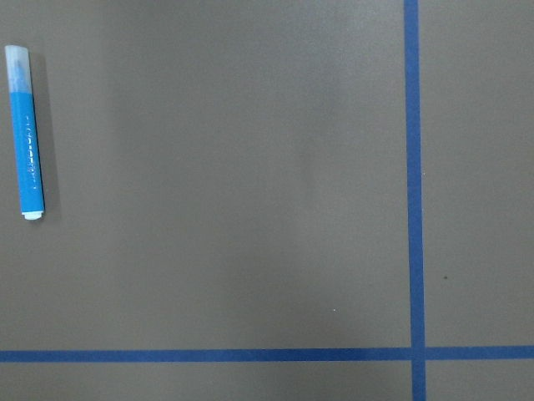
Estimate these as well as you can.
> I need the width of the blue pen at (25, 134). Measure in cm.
The breadth of the blue pen at (25, 134) is about 1.6 cm.
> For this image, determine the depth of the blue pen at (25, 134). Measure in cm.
Relative to the camera, the blue pen at (25, 134) sits at a depth of 29.9 cm.
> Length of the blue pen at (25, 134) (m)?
The object referred to as the blue pen at (25, 134) is roughly 0.135 m long.
